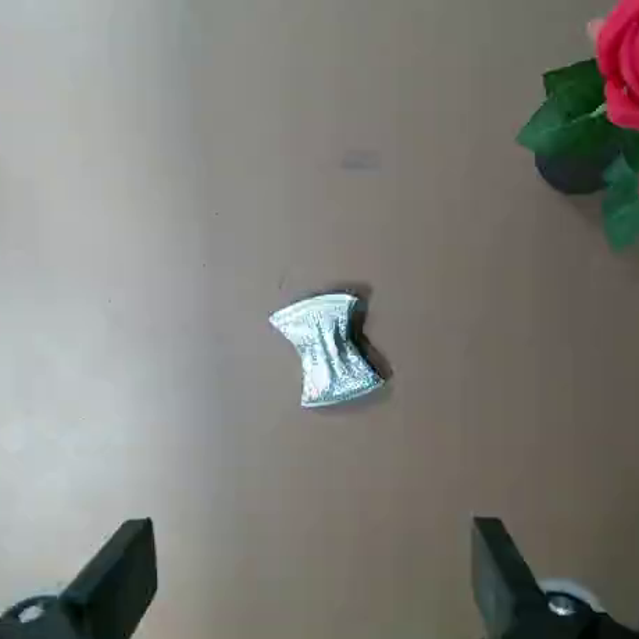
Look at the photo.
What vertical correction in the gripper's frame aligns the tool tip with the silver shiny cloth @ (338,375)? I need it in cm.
Move the gripper 4 cm down.
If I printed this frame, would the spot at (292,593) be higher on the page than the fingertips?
No.
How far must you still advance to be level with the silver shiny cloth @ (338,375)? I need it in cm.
Looks like 42 cm.
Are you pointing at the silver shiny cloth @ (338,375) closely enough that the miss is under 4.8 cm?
yes
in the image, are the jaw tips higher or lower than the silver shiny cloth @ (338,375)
In the image, the jaw tips appear lower than the silver shiny cloth @ (338,375).
